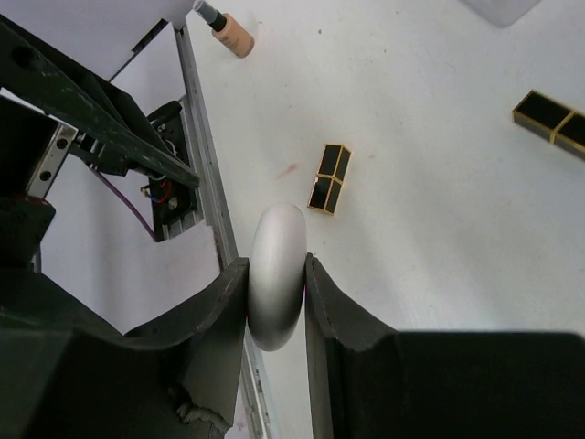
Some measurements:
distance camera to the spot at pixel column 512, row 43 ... 12.9 inches
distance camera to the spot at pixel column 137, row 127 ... 7.6 inches
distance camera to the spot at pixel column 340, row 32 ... 17.4 inches
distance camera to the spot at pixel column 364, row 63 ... 16.3 inches
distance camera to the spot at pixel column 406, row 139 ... 14.4 inches
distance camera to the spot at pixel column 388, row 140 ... 14.9 inches
